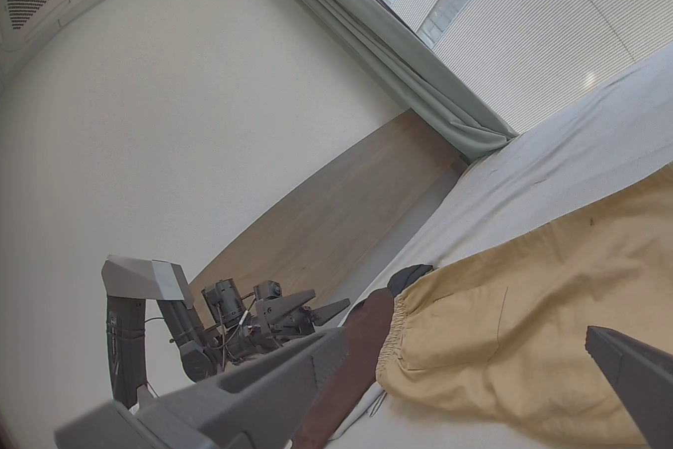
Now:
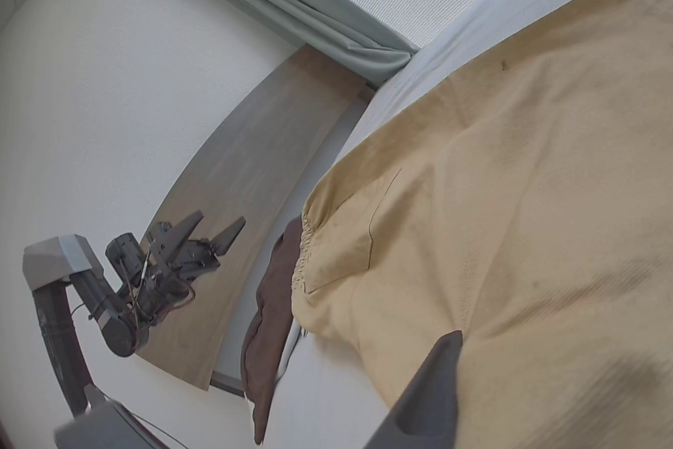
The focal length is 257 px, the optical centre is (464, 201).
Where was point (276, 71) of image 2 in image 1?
[380, 129]
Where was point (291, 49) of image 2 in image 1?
[396, 110]
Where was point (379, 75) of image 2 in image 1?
[474, 152]
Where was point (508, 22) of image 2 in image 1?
[622, 171]
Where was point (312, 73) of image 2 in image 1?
[412, 137]
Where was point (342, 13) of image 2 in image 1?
[449, 89]
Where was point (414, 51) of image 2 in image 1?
[511, 136]
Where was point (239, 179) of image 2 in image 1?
[329, 224]
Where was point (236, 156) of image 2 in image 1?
[330, 202]
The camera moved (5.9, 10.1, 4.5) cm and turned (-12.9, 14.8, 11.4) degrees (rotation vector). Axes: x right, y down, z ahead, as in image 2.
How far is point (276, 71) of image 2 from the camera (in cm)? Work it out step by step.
In image 1: (380, 129)
Lens distortion: too large to triangulate
Depth by eye: about 92.7 cm
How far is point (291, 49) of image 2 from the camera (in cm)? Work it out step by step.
In image 1: (396, 110)
Lens distortion: too large to triangulate
Depth by eye: about 101.4 cm
